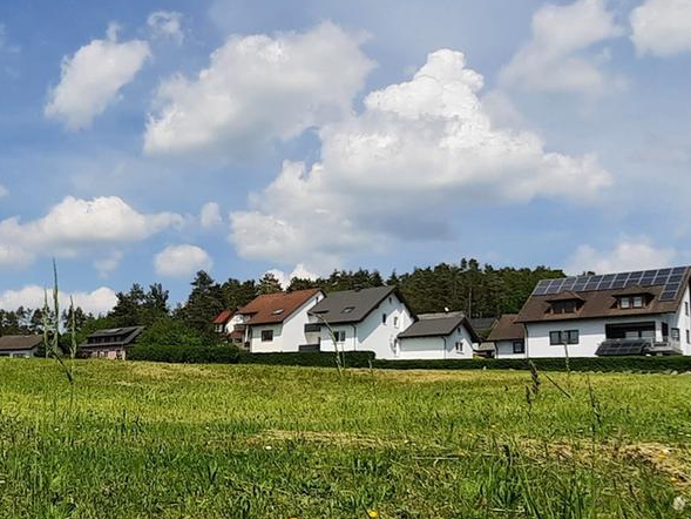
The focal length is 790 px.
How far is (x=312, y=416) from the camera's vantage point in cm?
1490

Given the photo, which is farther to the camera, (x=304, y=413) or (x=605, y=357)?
(x=605, y=357)

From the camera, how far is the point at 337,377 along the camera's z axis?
103 feet

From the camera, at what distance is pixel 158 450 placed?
8729 millimetres

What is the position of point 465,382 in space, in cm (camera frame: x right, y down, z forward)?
(411, 456, 3070)

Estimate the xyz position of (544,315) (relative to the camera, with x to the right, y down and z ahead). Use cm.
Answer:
(1569, 472, 7048)

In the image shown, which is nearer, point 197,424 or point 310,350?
point 197,424

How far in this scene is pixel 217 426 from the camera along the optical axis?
12.0m

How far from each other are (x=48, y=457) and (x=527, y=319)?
65.7m

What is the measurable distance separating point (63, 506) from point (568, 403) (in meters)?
14.6

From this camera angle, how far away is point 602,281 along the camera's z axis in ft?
228

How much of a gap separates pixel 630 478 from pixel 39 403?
11520 mm

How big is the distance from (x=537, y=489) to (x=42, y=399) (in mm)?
12585

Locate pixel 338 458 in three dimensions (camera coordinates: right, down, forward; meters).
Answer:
(-0.13, 2.13, 8.60)

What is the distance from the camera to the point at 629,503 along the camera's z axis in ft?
19.9

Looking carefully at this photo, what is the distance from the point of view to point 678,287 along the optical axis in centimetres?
6473

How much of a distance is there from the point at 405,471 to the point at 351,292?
70.8 meters

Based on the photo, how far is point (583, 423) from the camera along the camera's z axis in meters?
13.0

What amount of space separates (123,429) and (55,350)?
24.2ft

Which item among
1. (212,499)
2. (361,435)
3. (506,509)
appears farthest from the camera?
(361,435)

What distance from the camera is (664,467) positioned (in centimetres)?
813

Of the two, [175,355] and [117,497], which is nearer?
[117,497]

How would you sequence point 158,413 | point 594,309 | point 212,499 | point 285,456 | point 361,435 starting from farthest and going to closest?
point 594,309 → point 158,413 → point 361,435 → point 285,456 → point 212,499
